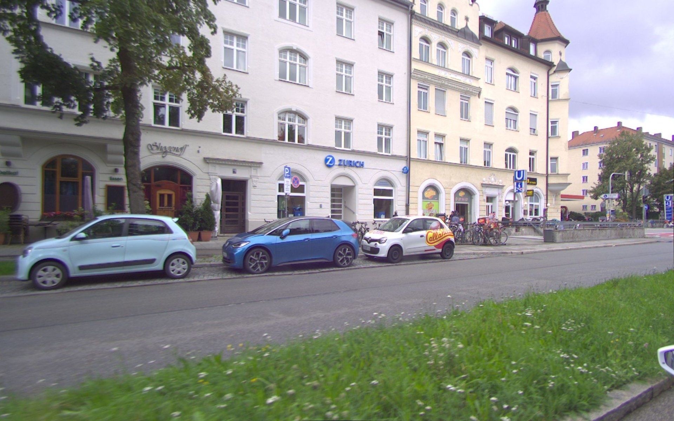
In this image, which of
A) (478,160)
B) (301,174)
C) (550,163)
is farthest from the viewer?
(550,163)

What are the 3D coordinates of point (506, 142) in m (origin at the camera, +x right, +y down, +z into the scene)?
(15.01, -6.04, 31.03)

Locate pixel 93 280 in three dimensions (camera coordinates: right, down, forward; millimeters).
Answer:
(-5705, 1514, 8030)

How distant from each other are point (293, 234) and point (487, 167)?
80.8 feet

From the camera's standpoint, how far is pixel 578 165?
75864mm

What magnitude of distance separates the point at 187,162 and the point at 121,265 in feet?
35.0

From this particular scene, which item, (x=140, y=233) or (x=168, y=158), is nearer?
(x=140, y=233)

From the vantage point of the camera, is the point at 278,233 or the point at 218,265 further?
the point at 218,265

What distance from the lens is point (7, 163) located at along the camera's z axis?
14.2 meters

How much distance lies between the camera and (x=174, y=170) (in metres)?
19.0

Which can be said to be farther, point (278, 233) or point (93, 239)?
point (278, 233)

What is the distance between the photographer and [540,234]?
22257 millimetres

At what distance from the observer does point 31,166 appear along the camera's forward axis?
1460 cm

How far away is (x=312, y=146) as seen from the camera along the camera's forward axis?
21.1 metres

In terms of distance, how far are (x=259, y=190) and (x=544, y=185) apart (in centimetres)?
2853

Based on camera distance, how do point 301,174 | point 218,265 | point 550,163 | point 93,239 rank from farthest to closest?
point 550,163 → point 301,174 → point 218,265 → point 93,239

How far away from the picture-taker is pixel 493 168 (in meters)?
30.1

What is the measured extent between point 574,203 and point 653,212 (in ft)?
78.2

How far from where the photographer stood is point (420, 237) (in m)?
12.5

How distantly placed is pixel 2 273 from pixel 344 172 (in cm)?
1694

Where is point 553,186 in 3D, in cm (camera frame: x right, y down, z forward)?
(2102, -253, 3396)

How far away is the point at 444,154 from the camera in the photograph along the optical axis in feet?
88.7

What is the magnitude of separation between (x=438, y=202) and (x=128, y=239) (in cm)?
2259
